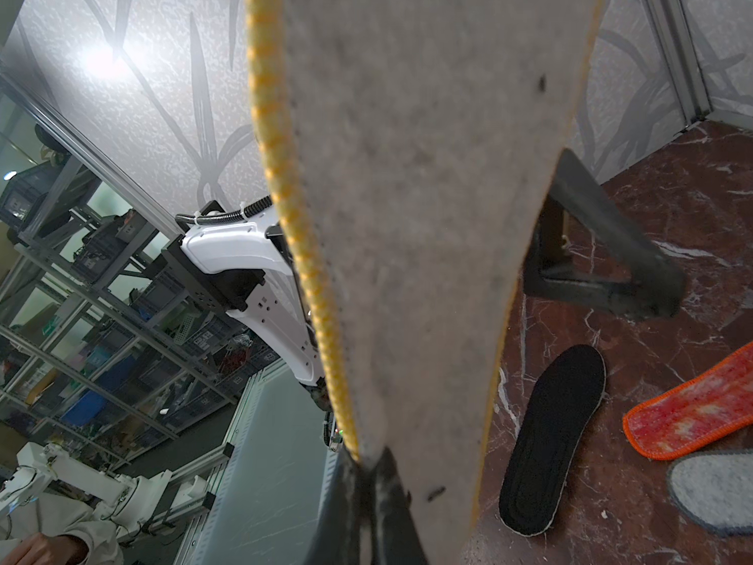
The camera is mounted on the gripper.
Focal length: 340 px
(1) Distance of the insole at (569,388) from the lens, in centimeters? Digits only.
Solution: 44.1
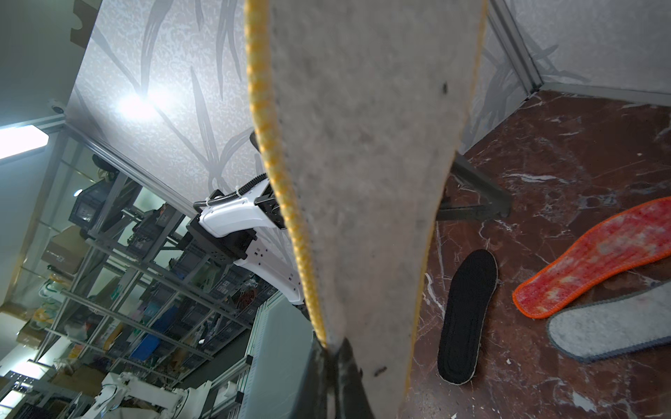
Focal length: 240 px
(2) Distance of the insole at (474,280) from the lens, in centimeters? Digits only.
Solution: 44.9
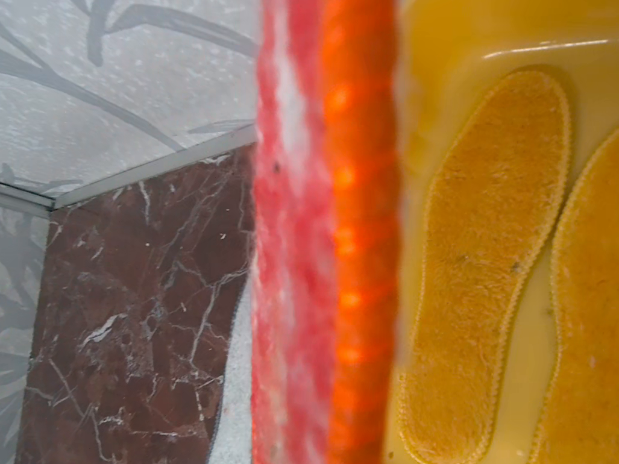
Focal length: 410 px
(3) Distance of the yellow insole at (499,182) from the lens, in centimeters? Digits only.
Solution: 25.5
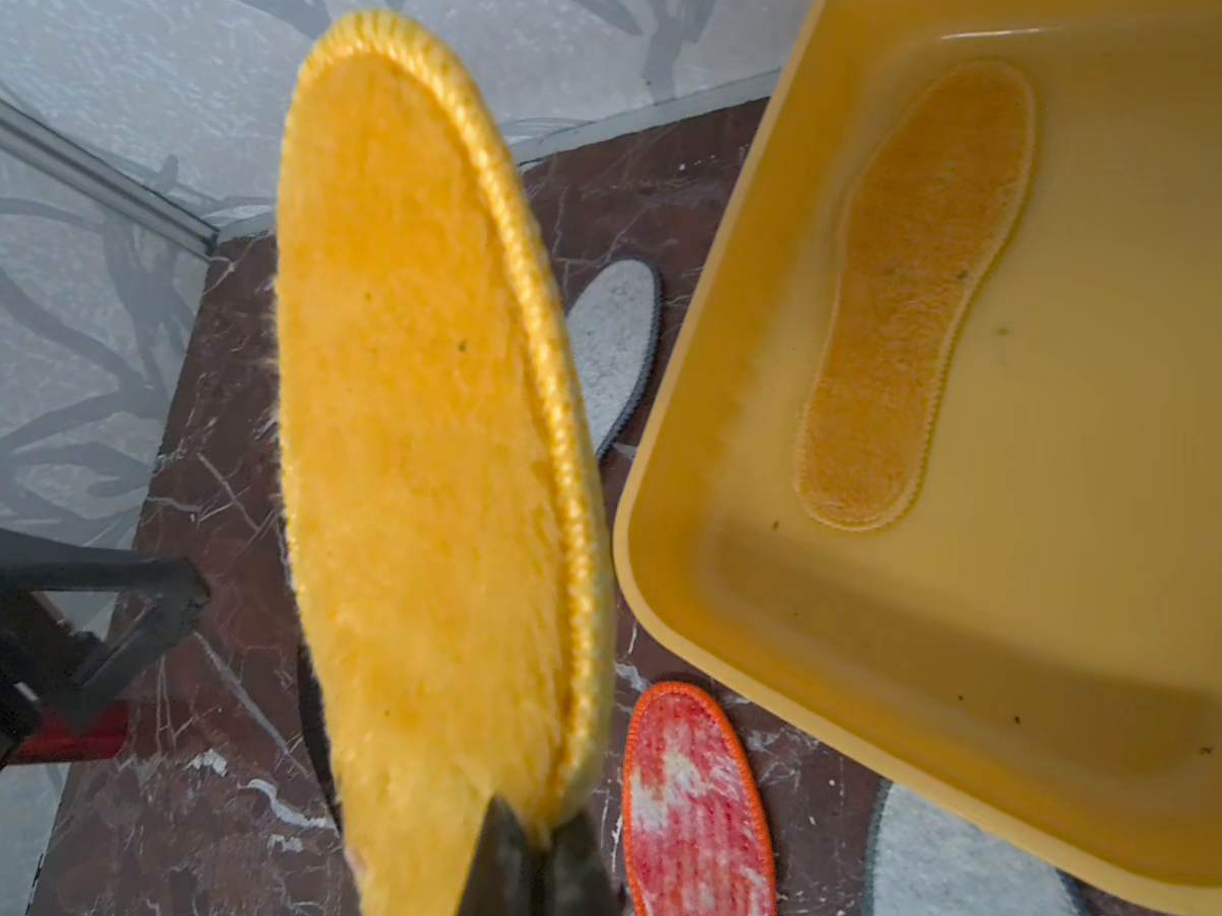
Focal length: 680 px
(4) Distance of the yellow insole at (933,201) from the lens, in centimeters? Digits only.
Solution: 34.8
